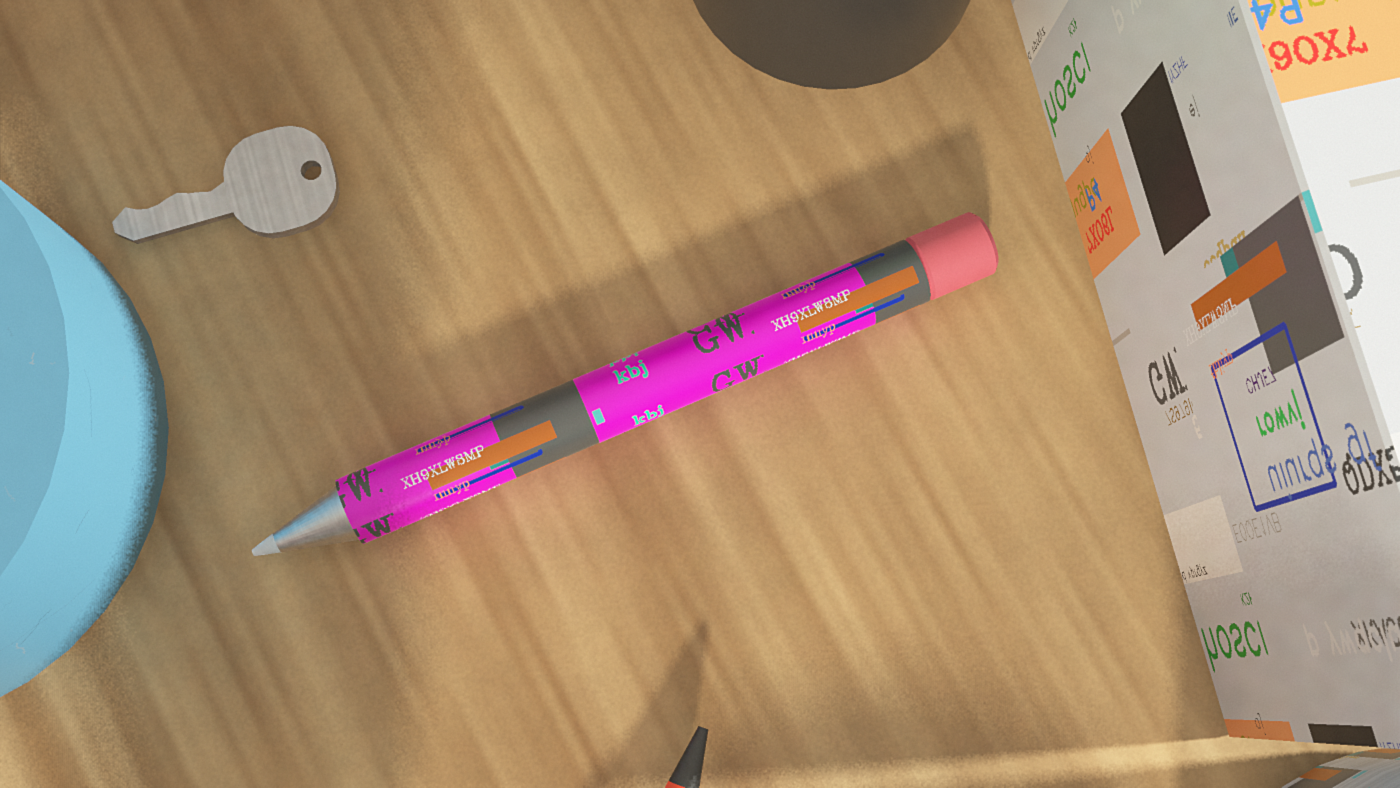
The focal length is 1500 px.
For the log: distance between the key seen at 251,191 and the marker seen at 642,386? Answer: roughly 0.085 metres
What's the camera's distance to the key seen at 251,191? Answer: That's 0.285 metres.
Estimate the camera's range to the spot at pixel 894,294. Answer: Approximately 0.276 metres.
If you measured from the camera, would the spot at pixel 1167,98 or the spot at pixel 190,273 be closer? Answer: The spot at pixel 1167,98.
Would you say the spot at pixel 1222,286 is behind the marker seen at 642,386, depth-wise, from the camera's view? (Y/N) Answer: N
